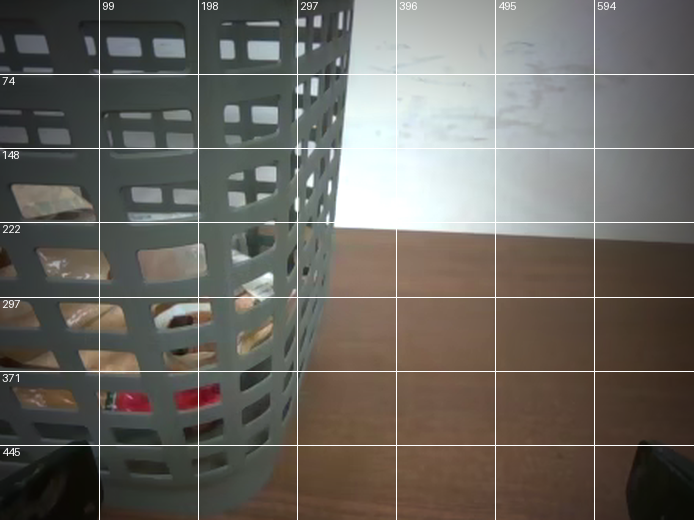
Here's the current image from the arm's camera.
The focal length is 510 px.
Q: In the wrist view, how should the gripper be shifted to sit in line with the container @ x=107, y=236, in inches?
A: Depth aside, aligning with the container @ x=107, y=236 needs a move of 3.5 inches left and 0.5 inches up.
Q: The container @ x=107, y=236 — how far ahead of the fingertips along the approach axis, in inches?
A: Ignoring sideways offset, the container @ x=107, y=236 is ahead of the fingertips along the tool axis by 3.5 inches.
